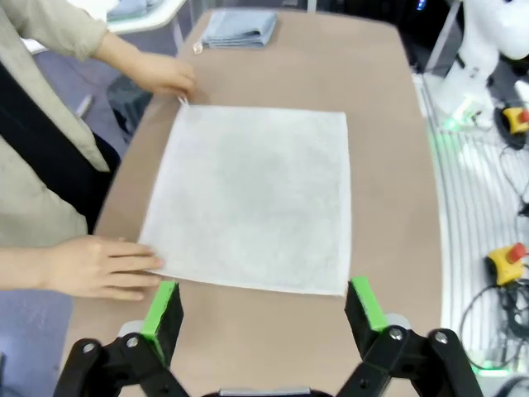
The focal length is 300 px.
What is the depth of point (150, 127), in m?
0.578
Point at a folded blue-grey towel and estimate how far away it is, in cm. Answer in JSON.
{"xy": [240, 27], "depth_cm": 69.8}
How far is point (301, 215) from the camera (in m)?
0.480
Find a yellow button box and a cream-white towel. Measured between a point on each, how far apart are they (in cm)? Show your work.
Yellow button box: at (504, 263), depth ≈ 49.8 cm
Cream-white towel: at (257, 194), depth ≈ 49.8 cm
Offset in the image plane ≈ 55.8 cm
Depth offset = 49.8 - 49.8 = 0.0 cm
Distance = √(offset in the image plane² + depth offset²) = √(55.8² + 0.0²) = 55.8 cm
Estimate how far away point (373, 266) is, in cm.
43.9
